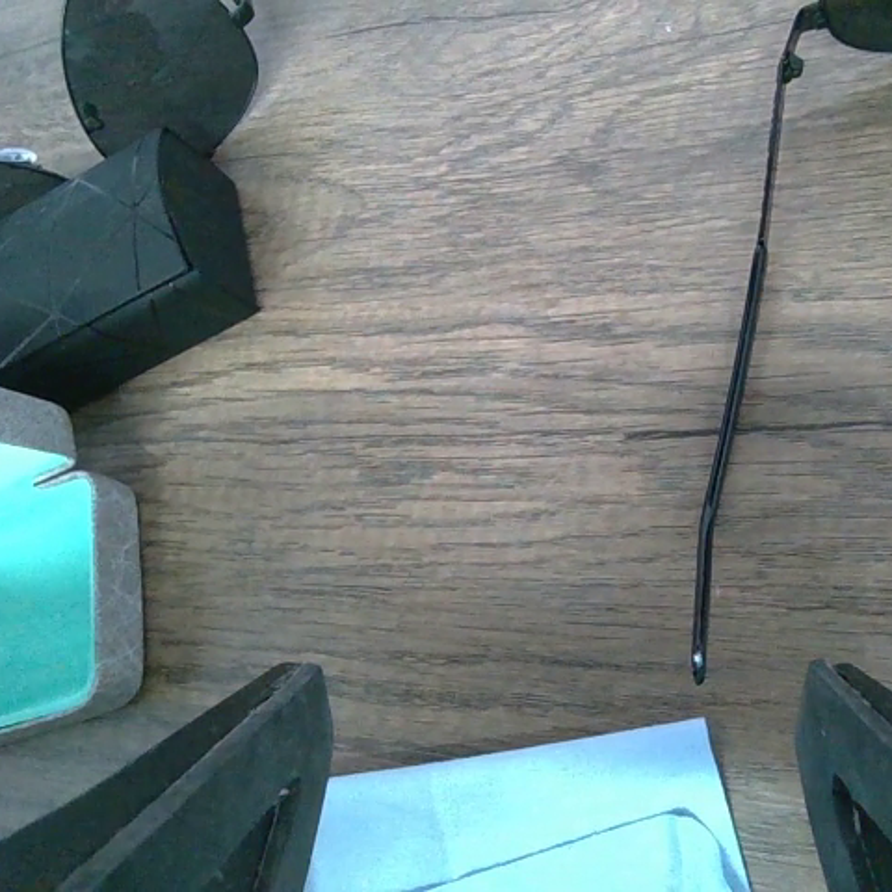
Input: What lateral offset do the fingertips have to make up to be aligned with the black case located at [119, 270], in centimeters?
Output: It's 12.2 centimeters left.
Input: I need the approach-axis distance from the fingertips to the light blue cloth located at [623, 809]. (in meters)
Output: It's 0.034 meters.
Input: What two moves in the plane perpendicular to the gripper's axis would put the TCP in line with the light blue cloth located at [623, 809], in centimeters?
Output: The in-plane displacement from the gripper axis to the light blue cloth located at [623, 809] amounts to 1.3 centimeters right and 6.2 centimeters down.
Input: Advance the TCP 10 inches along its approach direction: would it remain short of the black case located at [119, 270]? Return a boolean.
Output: false
